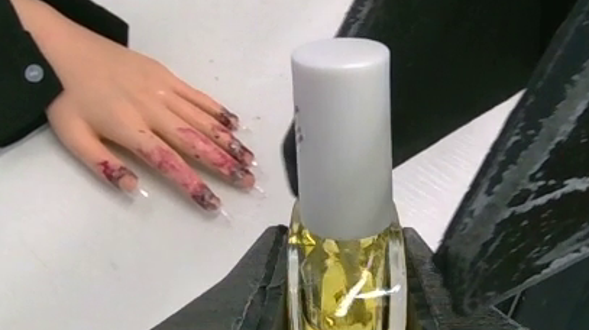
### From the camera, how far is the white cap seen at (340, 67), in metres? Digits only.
0.10

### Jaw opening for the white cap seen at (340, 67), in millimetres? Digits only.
15

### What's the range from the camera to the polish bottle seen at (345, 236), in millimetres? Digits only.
109

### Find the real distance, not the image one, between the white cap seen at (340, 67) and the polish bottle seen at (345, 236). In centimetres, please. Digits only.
3

